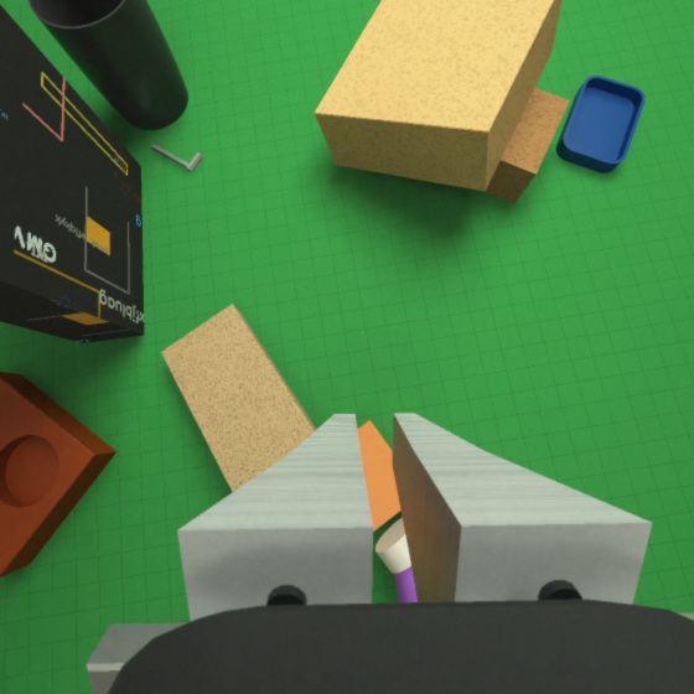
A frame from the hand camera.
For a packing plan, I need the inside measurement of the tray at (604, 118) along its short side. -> 1.6 inches
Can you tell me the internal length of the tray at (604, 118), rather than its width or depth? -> 2.6 inches
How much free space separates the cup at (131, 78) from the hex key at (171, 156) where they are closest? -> 0.6 inches
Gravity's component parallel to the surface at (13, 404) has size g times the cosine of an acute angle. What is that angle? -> 90 degrees
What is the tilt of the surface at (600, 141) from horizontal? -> 0 degrees
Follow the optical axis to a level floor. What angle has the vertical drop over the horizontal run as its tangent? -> 79 degrees
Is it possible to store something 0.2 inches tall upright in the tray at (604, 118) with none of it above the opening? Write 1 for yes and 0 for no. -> 1
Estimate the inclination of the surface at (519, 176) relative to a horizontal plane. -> 90 degrees
